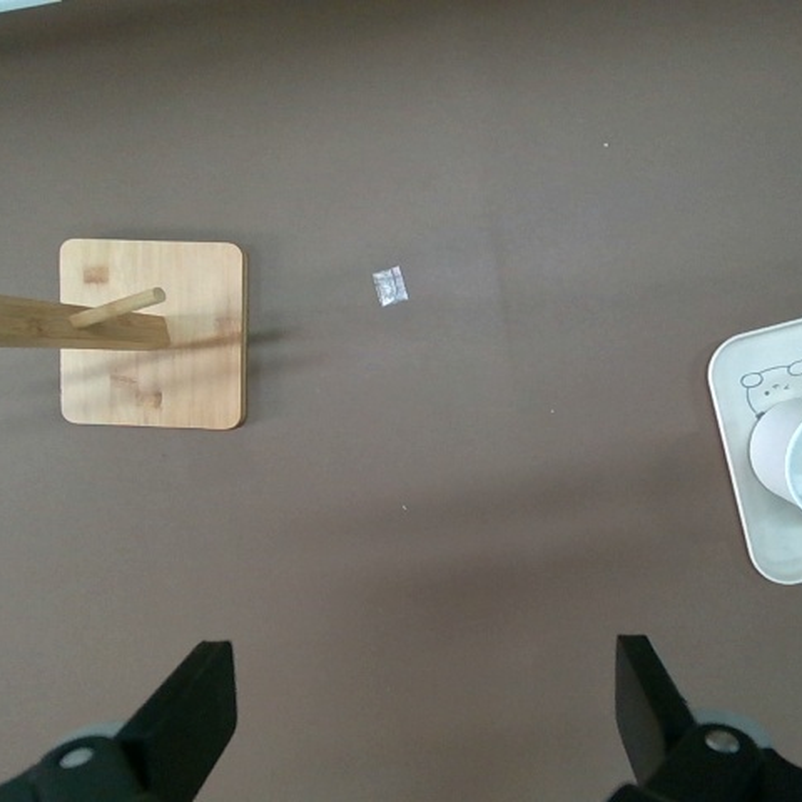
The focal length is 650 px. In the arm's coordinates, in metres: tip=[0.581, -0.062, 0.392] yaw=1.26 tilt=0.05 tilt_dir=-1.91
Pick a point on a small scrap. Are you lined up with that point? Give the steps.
Small scrap: at (390, 289)
Where the gripper would land: (481, 440)
Offset right in the picture ≈ -0.076 m
Offset up in the picture ≈ 0.130 m
Picture right, in the arm's axes = (cos(yaw), sin(yaw)) = (cos(1.26), sin(1.26)) = (0.306, 0.952)
Picture up, in the arm's axes = (-sin(yaw), cos(yaw)) = (-0.952, 0.306)
Move = offset right × picture right + offset up × picture up = -0.076 × (0.306, 0.952) + 0.130 × (-0.952, 0.306) = (-0.147, -0.033) m
Goal = tip + move = (0.581, -0.062) + (-0.147, -0.033) = (0.434, -0.095) m
Length of the move = √((-0.147)² + (-0.033)²) = 0.151 m
Lined up (within 0.02 m)? 0.151 ≥ 0.02, so no
